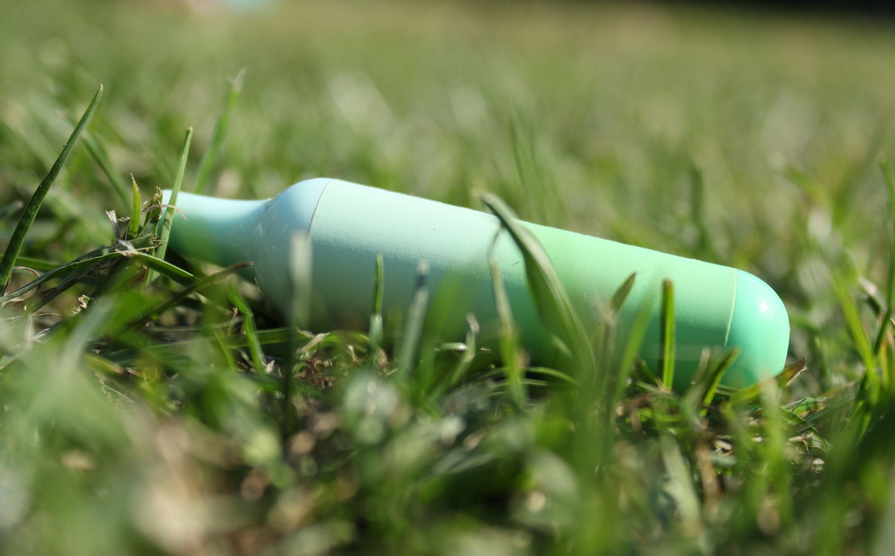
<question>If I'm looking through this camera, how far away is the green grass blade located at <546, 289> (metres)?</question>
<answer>About 0.172 metres</answer>
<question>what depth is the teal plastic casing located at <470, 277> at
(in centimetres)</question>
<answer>About 17.7 centimetres</answer>
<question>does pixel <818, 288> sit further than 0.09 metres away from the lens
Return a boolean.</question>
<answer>True</answer>
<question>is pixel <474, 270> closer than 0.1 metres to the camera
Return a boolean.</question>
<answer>False</answer>
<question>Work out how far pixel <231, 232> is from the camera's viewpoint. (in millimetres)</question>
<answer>About 190 millimetres</answer>
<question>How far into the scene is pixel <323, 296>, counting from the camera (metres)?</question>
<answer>About 0.180 metres</answer>
